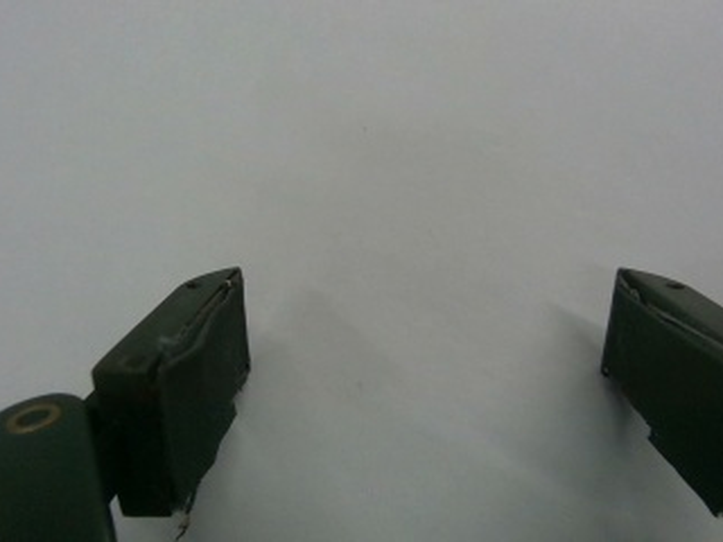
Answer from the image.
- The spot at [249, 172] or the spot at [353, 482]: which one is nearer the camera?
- the spot at [353, 482]
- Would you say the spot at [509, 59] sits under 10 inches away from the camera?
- yes
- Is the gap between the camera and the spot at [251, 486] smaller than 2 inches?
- no
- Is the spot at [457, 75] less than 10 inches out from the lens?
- yes
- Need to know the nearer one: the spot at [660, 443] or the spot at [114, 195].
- the spot at [660, 443]
